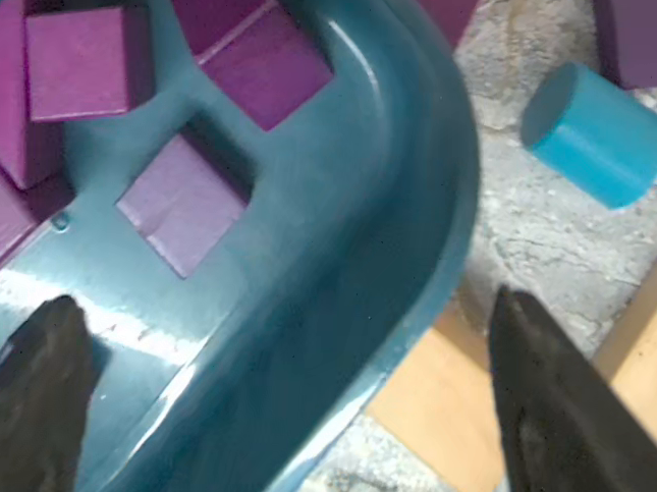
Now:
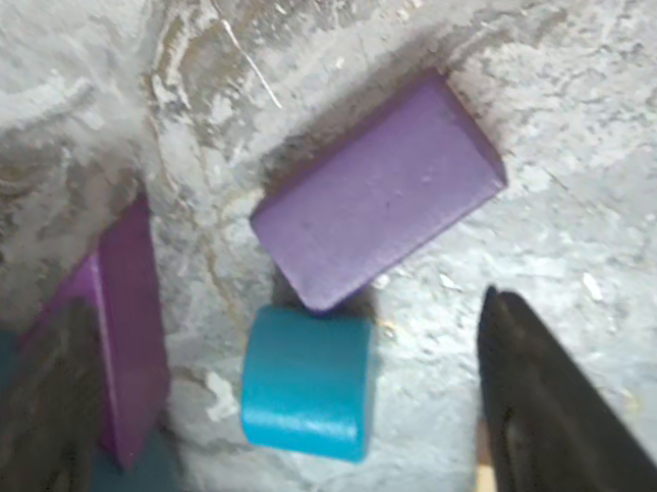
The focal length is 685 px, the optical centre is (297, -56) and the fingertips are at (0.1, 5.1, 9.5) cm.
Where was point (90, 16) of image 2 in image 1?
out of view
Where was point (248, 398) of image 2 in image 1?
[565, 117]
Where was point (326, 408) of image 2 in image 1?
[623, 156]
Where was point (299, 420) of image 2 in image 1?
[599, 153]
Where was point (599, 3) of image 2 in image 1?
out of view
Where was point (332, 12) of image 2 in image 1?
out of view
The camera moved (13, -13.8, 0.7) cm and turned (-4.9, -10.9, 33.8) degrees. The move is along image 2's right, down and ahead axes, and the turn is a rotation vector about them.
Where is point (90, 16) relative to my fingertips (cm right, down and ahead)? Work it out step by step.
Same point in image 1: out of view, so can't triangulate
Depth ≈ 20.1 cm
Right of the camera = (x - centre x) · depth / focal length = (90 - 297) · 20.1 / 685 = -6.1 cm
Down from the camera = (y - centre y) · depth / focal length = (16 - (-56)) · 20.1 / 685 = 2.1 cm
Offset = (right, down, depth) - fingertips = (-6.1, 2.1, 20.1) - (0.1, 5.1, 9.5) = (-6.2, -3.0, 10.6) cm
Between the fingers? no
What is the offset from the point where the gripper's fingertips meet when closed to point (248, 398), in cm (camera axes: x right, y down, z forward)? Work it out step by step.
Same point in image 1: (565, 117)
Lens distortion: small
With the camera's turn undone = (565, 117) rotated by (4.9, 10.9, -33.8) degrees = (761, -160)
Parallax in y = -160 - 398 = -558 px
Pixels from centre = -160 - (-56) = -104 px
Depth = (focal length · move down - pixels from centre · move ahead) / parallax = (685 · (-13.8) - (-104) · 0.7) / (-558) = (-9453 - (-72.8)) / (-558) = -9380.2 / (-558) = 16.8 cm
Right of the camera ≈ -1.2 cm
Down from the camera ≈ 10.4 cm
Offset = (right, down, depth) - fingertips = (-1.2, 10.4, 16.8) - (0.1, 5.1, 9.5) = (-1.3, 5.3, 7.3) cm
Between the fingers? no
